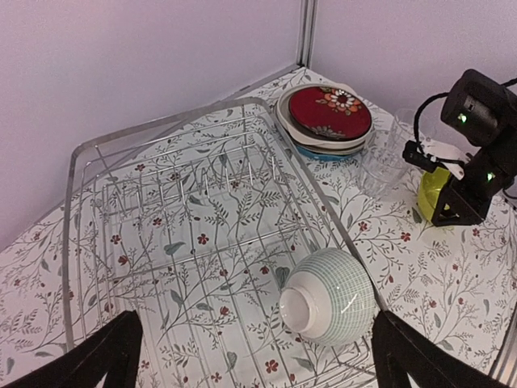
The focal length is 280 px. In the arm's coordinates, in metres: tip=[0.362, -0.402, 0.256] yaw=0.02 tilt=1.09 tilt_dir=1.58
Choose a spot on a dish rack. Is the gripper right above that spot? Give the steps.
Dish rack: at (191, 222)
Spot straight below the gripper: (254, 357)
Offset right in the image ≈ -0.096 m
Offset up in the image ≈ 0.191 m
Image right, in the arm's axes = (cos(yaw), sin(yaw)) = (cos(0.02), sin(0.02)) = (1.000, 0.020)
Image up, in the arm's axes = (-sin(yaw), cos(yaw)) = (-0.020, 1.000)
Move = offset right × image right + offset up × image up = -0.096 × (1.000, 0.020) + 0.191 × (-0.020, 1.000) = (-0.100, 0.189) m
Target = tip + move = (0.362, -0.402) + (-0.100, 0.189) = (0.262, -0.213) m
Distance to move = √((-0.100)² + 0.189²) = 0.214 m
Lined up (within 0.02 m)? 0.214 ≥ 0.02, so no
